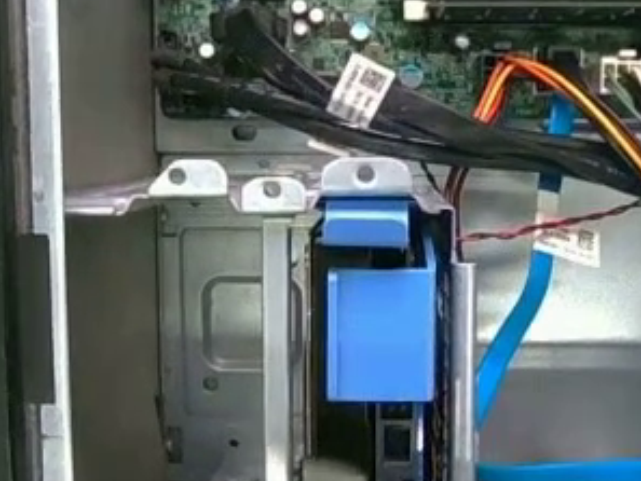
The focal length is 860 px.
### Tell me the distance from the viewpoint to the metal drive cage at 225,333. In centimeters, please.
33.0

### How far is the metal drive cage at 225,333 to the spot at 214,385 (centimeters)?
2.1

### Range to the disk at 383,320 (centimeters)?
16.7

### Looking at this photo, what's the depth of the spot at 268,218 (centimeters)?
16.9

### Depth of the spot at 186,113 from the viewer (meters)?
0.302

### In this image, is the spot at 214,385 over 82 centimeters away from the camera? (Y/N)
N

